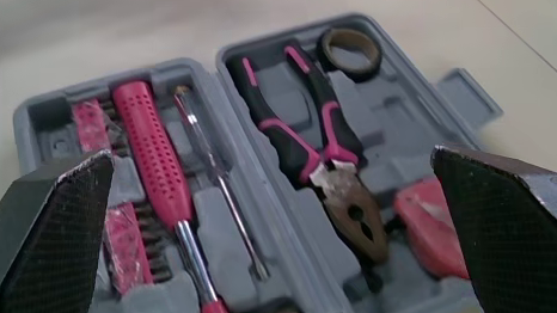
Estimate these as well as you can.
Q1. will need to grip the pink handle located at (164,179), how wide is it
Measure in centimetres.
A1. 2.2 cm

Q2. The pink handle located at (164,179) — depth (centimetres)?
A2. 25.6 cm

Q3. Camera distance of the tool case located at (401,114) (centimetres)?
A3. 29.4 cm

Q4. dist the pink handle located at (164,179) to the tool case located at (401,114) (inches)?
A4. 6.0 in

